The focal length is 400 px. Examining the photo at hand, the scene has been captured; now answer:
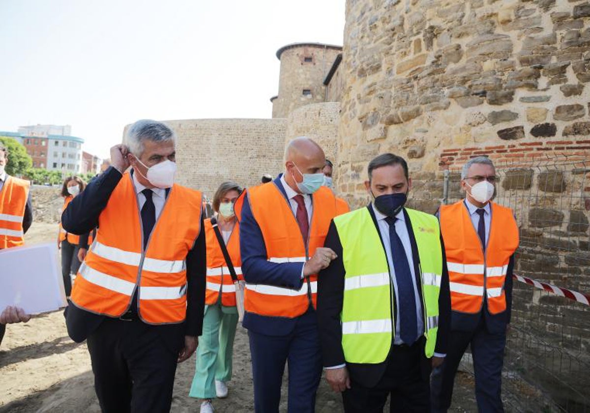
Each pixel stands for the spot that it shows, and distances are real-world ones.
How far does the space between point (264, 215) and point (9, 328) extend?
4.93 m

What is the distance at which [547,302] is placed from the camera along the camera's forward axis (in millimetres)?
4043

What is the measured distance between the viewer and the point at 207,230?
379 cm

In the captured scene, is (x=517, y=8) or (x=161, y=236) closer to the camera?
(x=161, y=236)

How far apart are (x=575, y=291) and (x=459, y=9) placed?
3.32 meters

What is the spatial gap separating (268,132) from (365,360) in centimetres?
2687

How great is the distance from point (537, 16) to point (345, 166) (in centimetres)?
324

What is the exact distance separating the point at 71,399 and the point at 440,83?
5.09 metres

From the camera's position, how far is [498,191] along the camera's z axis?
172 inches

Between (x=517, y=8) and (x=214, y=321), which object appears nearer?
(x=214, y=321)

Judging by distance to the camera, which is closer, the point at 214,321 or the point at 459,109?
the point at 214,321

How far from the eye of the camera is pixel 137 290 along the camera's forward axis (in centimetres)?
213

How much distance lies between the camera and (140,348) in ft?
6.98

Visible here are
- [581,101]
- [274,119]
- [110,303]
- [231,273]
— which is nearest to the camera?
[110,303]

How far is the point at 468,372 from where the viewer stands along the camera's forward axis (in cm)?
416

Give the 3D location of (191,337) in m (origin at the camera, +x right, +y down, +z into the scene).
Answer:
(-0.63, 0.79, 2.40)

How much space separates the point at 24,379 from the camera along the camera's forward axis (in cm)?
393

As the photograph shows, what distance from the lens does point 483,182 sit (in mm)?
3141

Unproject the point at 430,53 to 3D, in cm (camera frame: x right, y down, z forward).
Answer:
(169, -190, 495)

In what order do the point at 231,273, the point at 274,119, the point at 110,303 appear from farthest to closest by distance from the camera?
the point at 274,119, the point at 231,273, the point at 110,303

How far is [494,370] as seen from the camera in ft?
9.45

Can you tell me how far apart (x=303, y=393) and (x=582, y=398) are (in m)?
2.78

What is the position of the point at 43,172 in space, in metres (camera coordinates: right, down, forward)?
(-35.13, -4.71, 55.44)
